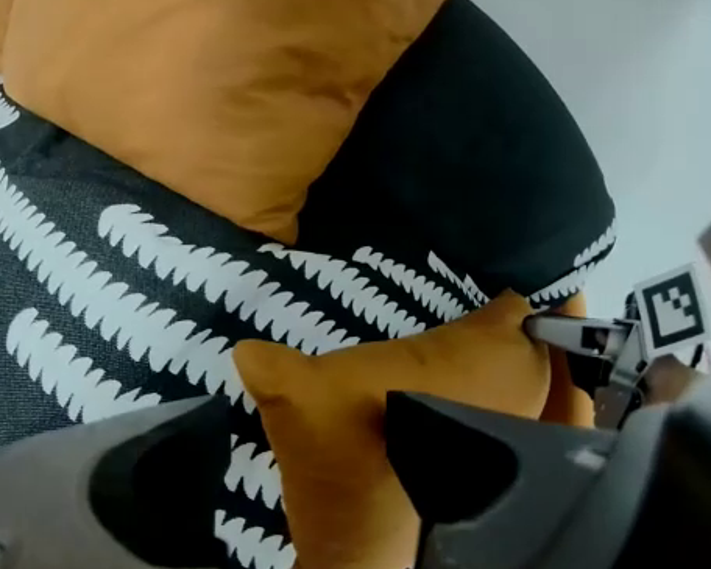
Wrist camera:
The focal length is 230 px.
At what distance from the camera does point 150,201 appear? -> about 6.1 inches
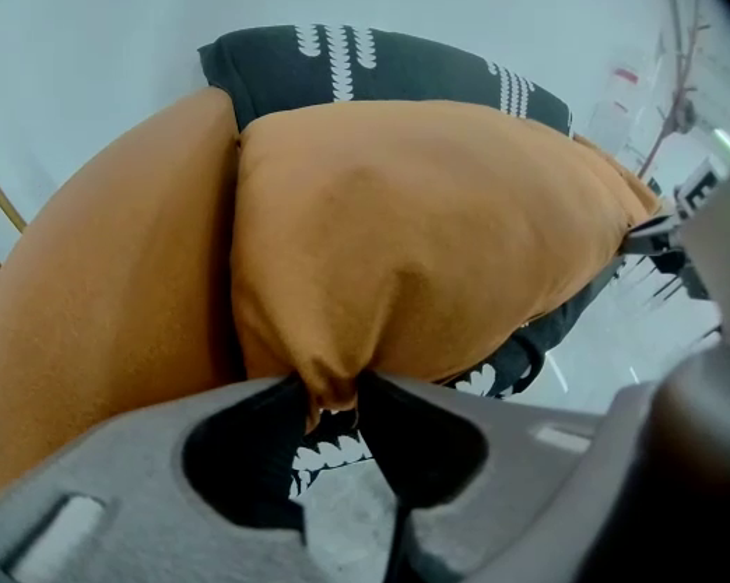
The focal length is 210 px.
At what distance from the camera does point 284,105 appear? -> about 12.7 inches
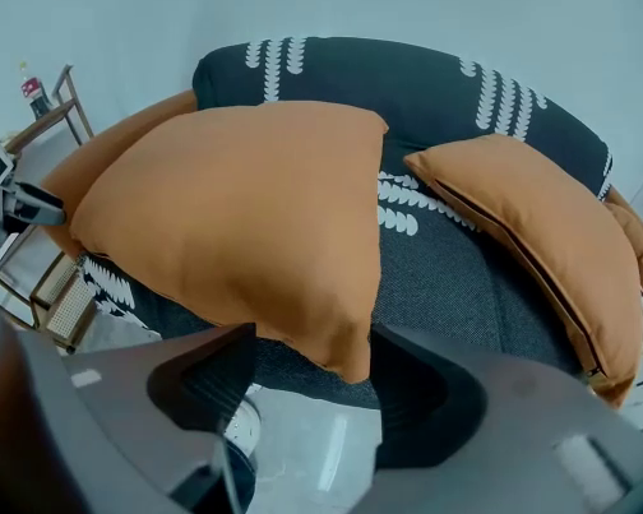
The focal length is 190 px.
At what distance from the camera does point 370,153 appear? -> about 8.7 inches
